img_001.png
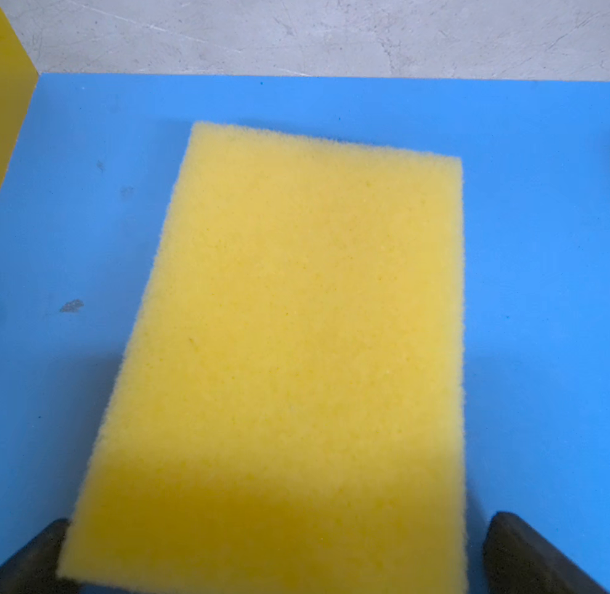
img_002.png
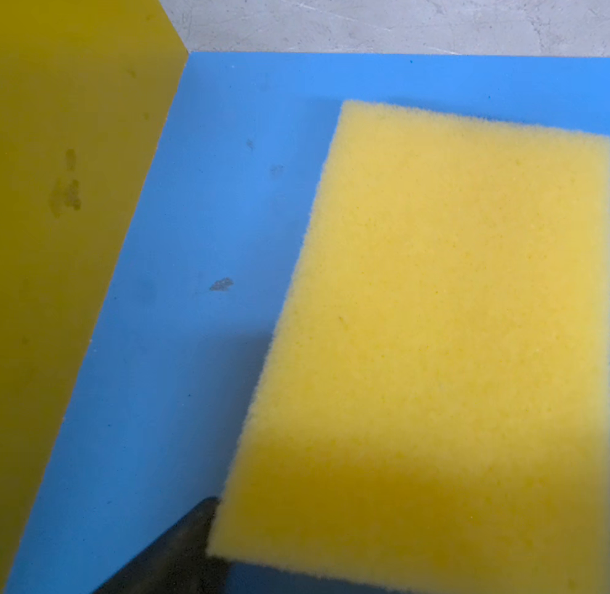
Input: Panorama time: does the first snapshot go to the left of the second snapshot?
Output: no
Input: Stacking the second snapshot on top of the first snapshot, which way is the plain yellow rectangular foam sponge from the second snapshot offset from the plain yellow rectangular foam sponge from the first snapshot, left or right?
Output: right
